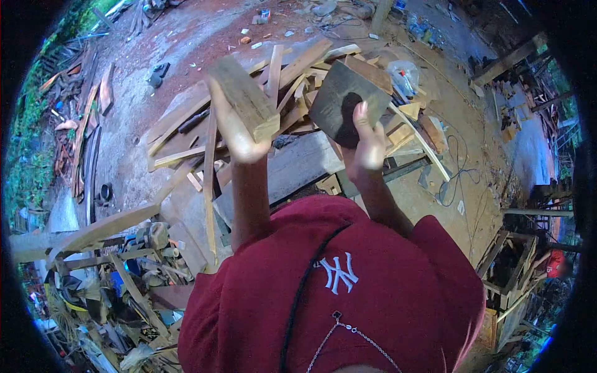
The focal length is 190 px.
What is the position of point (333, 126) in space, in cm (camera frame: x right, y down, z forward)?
(5.0, -8.7, 24.5)

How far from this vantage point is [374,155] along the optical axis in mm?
217

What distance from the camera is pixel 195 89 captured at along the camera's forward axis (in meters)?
1.648

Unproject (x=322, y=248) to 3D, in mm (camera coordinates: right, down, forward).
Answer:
(34, 76, 243)

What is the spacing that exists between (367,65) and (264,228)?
89.0 cm

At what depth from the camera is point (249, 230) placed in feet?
0.887

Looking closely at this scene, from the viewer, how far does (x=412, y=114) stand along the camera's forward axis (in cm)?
67.5

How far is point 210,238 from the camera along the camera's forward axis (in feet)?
2.321

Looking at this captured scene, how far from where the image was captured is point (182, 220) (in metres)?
1.442

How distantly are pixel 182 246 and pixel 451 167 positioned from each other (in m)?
2.663

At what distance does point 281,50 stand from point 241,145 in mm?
781

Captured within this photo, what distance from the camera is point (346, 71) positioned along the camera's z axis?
0.194m

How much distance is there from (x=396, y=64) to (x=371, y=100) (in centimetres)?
85.4

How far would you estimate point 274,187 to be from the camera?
27.12 inches

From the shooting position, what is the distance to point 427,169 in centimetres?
145.6

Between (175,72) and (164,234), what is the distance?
75.22 inches

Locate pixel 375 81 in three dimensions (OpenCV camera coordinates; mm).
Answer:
(343, -479, 682)

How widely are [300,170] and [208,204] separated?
0.386 meters
